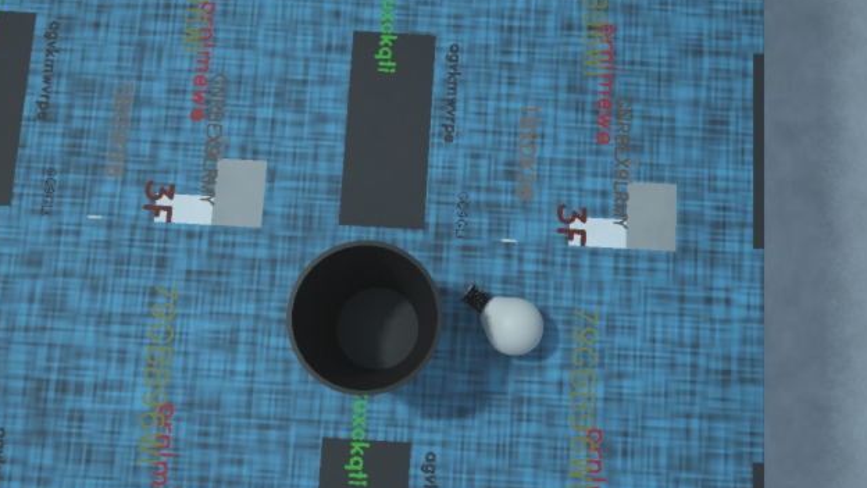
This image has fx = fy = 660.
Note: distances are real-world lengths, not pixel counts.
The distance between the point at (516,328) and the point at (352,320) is 11.4 cm.
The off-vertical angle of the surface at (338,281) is 9°.
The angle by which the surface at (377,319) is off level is 0°.
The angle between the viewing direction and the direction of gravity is 12°.
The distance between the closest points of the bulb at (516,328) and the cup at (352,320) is 2.4 cm.
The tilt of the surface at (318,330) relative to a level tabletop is 81°.
